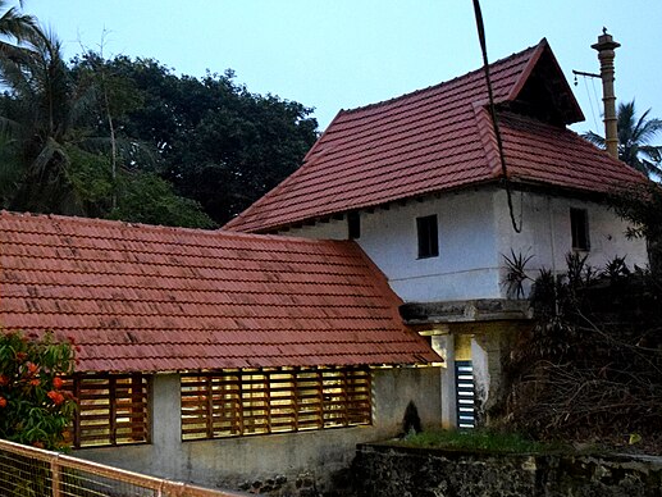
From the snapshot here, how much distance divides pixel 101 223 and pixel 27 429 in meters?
5.98

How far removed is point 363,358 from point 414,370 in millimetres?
1446

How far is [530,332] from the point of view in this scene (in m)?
12.9

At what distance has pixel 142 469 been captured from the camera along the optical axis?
33.3 ft

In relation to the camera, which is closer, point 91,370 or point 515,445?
point 91,370

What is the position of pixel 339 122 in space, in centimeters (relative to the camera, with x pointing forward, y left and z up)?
(1836, -20, 283)

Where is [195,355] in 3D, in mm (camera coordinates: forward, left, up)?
(10773, 1811, -1426)

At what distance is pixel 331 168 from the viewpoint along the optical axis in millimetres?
16556

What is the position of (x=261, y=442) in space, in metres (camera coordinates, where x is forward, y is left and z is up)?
(11.48, 0.98, -2.76)

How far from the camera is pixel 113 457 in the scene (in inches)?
392

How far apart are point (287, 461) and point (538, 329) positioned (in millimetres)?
4316

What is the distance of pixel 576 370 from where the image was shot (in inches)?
471

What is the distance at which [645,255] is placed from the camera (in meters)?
15.9

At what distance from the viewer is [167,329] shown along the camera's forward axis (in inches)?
435

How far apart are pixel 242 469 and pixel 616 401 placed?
5.27 meters

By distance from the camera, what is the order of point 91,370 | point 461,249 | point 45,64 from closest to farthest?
point 91,370 → point 461,249 → point 45,64

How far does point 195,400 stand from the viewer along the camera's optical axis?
1096cm

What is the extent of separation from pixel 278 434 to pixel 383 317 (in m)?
3.01

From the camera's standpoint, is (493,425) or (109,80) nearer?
(493,425)

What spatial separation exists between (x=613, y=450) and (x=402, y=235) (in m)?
5.43

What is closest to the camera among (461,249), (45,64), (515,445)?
(515,445)

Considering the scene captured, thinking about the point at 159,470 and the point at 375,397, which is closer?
the point at 159,470

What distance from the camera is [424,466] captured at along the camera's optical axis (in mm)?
11488
